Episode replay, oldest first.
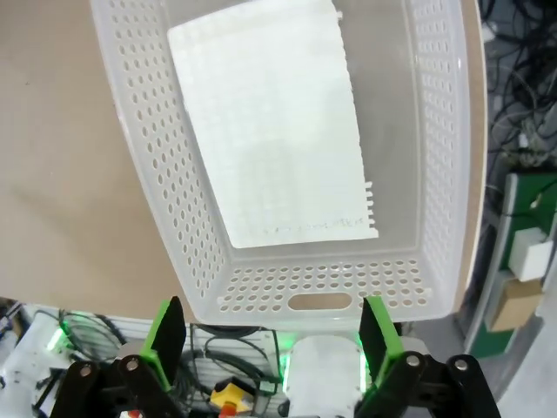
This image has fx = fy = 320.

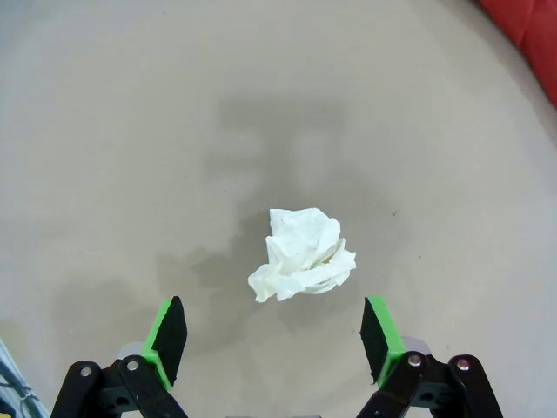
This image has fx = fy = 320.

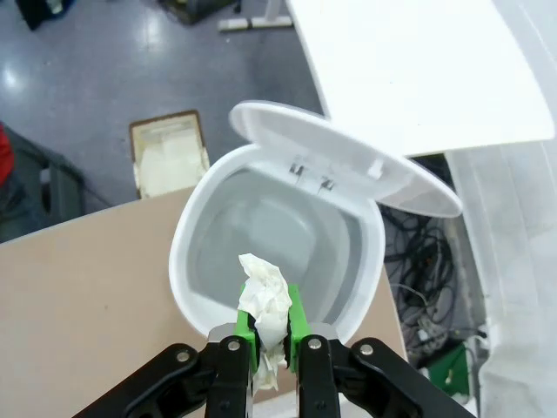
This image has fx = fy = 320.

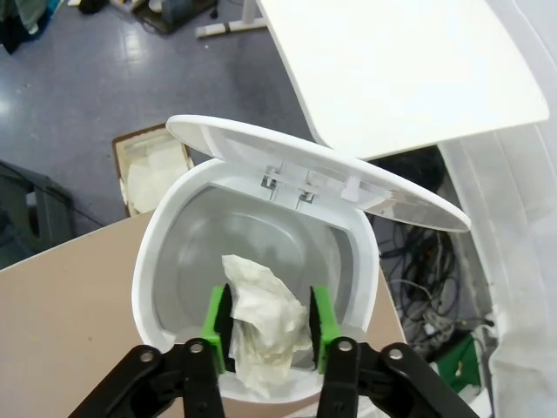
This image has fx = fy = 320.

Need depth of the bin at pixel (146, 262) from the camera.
153 mm
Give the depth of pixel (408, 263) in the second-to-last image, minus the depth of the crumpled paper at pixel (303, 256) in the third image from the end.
1141 mm
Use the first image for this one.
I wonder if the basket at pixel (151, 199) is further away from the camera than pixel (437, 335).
no
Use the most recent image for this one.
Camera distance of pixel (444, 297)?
1281 mm
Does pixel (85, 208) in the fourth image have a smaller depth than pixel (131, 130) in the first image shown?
no
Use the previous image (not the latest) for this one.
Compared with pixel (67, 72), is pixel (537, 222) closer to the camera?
yes
